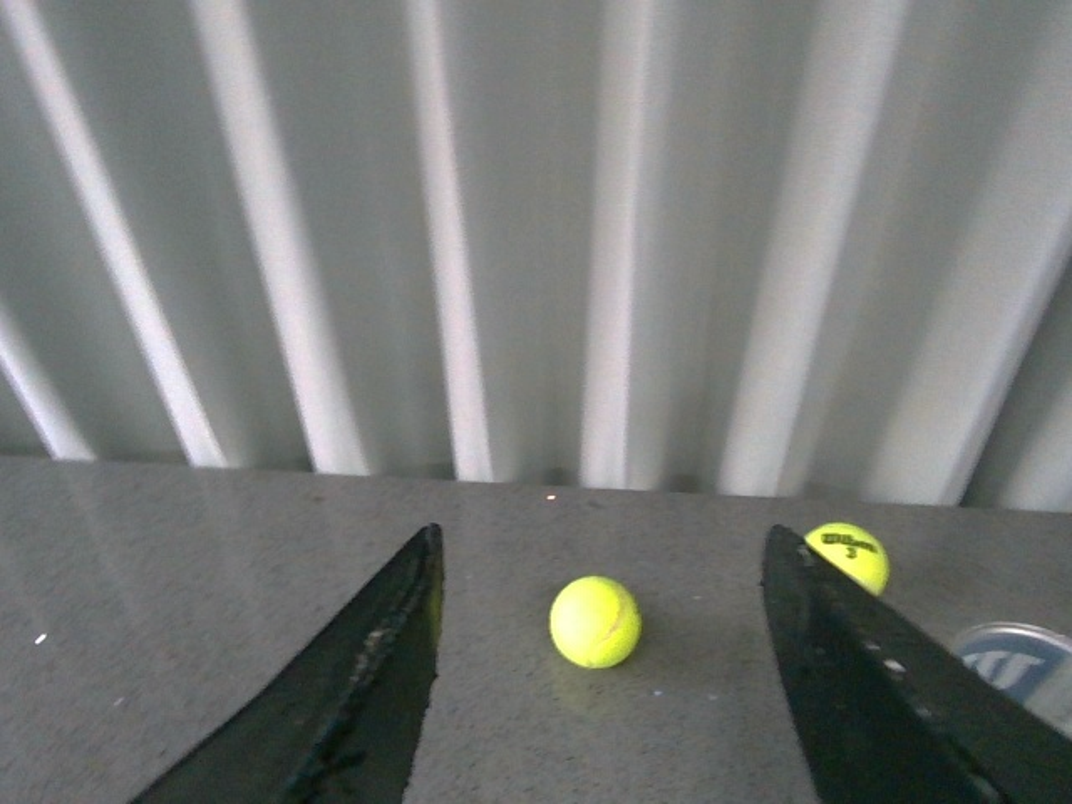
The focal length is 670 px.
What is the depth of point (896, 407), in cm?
61.8
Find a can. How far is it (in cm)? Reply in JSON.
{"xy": [1025, 660], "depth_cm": 29.7}
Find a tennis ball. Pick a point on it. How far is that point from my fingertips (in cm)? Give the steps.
Where the fingertips would meet: at (594, 553), depth ≈ 10.2 cm
Tennis ball: at (593, 612), depth ≈ 48.3 cm
Ahead = object depth - fingertip depth = 48.3 - 10.2 = 38.1 cm
Right of the fingertips ≈ 3.3 cm
Down from the fingertips ≈ 12.3 cm
Straight-line distance = √(ahead² + right² + down²) = √(38.1² + 3.3² + 12.3²) = 40.2 cm
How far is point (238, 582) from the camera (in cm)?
57.8
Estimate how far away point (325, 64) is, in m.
0.494
